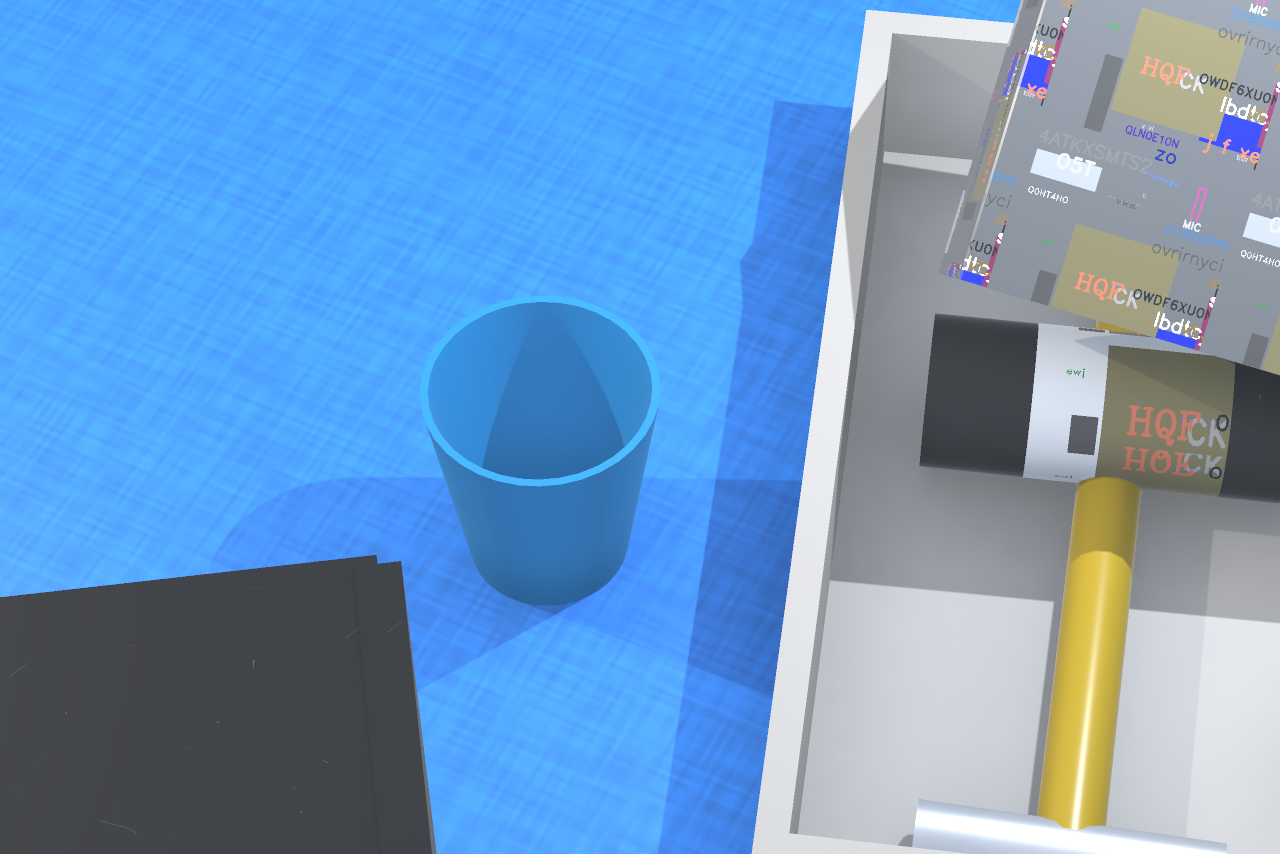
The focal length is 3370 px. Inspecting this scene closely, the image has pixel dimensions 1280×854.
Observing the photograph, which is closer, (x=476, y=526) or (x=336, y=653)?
(x=336, y=653)

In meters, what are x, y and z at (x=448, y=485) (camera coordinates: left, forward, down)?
(0.071, 1.253, 0.022)

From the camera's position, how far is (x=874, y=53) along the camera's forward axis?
1.36m

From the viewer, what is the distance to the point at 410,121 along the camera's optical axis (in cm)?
144.3

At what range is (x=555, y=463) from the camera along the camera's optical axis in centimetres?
131.9

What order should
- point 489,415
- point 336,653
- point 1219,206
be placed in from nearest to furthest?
point 336,653, point 1219,206, point 489,415

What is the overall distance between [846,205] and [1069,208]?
131mm

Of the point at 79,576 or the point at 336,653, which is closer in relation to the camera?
the point at 336,653

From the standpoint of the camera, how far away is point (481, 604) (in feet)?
4.24

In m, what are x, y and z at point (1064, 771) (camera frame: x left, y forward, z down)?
(-0.153, 1.212, 0.124)

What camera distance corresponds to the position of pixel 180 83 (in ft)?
4.79

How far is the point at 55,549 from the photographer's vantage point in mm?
1311

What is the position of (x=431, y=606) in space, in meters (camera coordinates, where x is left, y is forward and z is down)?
(0.080, 1.292, 0.069)

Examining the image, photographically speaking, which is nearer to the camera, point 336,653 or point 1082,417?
point 336,653

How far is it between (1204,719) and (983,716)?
0.269 ft

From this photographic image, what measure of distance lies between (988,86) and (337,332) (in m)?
0.29

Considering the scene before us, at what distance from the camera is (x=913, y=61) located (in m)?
1.38

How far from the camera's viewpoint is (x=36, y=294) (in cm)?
138.8

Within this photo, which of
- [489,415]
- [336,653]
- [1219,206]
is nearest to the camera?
[336,653]

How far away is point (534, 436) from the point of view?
1308 mm

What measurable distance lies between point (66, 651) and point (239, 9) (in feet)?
1.94

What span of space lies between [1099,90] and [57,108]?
48.4 cm

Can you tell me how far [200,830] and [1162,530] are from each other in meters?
0.51
